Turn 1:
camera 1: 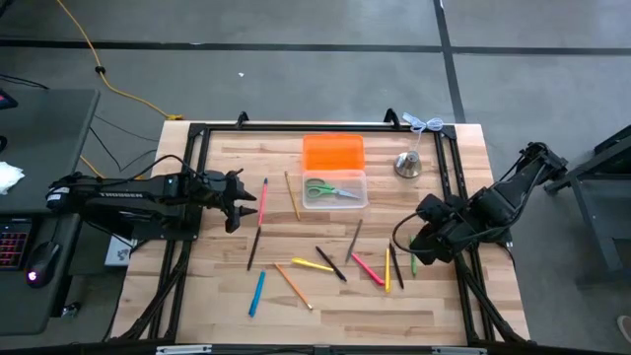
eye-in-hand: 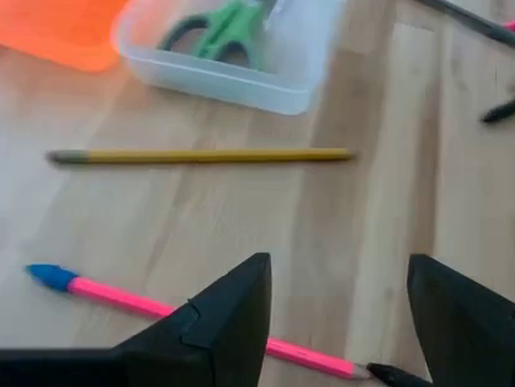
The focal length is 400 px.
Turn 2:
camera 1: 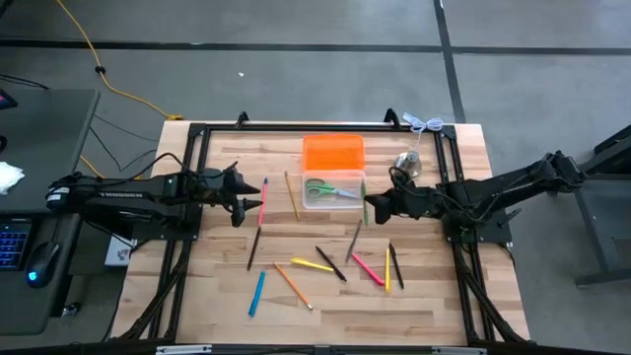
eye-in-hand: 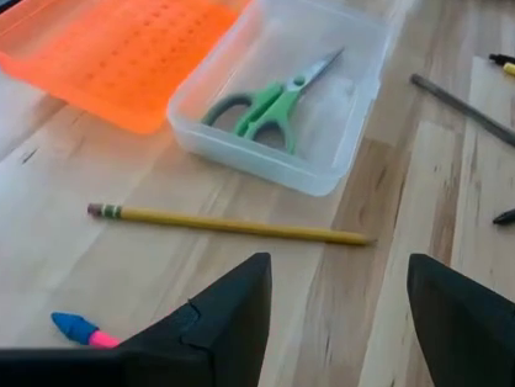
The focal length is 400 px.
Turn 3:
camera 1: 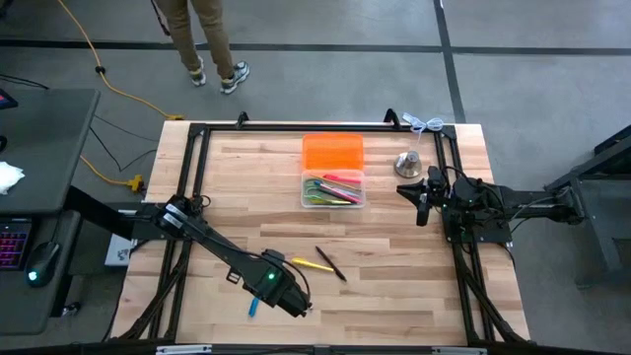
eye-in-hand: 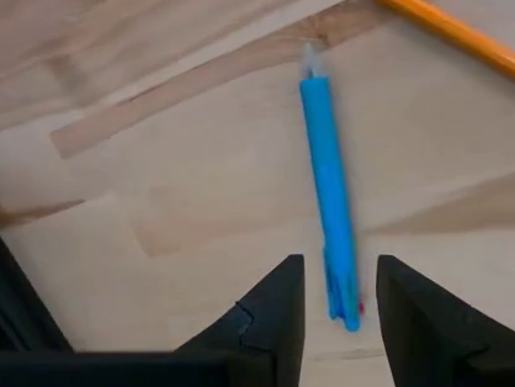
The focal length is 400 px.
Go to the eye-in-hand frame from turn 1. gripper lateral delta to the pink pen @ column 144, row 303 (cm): 9.3 to the left
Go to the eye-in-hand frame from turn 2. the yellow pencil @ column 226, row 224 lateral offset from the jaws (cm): 6.6 to the left
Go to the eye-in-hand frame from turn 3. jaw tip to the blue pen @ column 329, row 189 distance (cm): 8.6
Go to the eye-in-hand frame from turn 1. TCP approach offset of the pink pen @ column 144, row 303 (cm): 7.3
